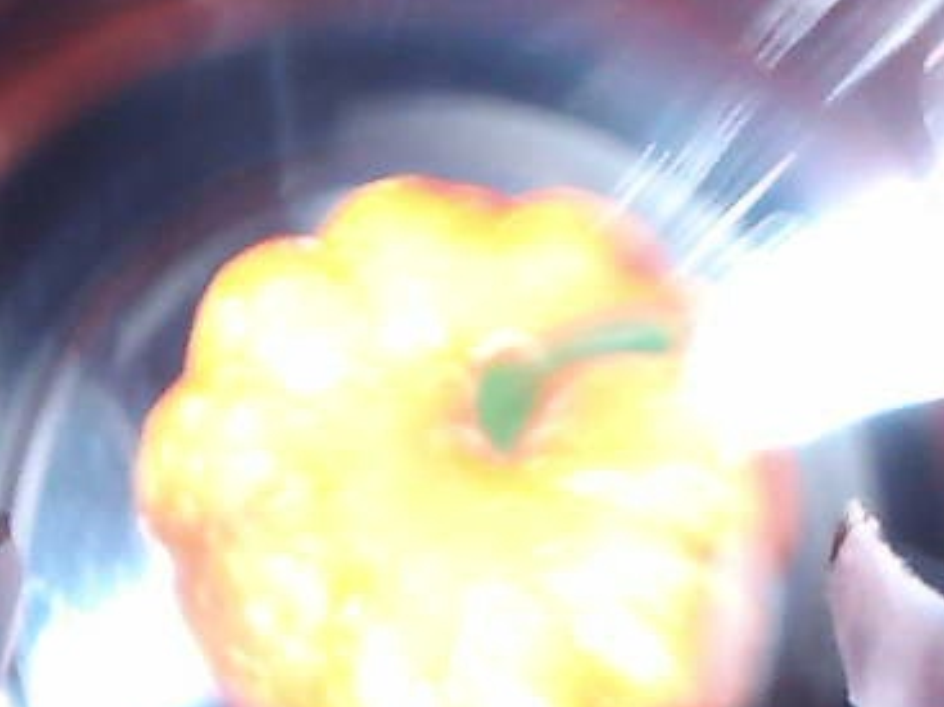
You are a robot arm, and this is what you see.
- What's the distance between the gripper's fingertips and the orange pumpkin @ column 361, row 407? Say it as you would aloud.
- eighteen millimetres
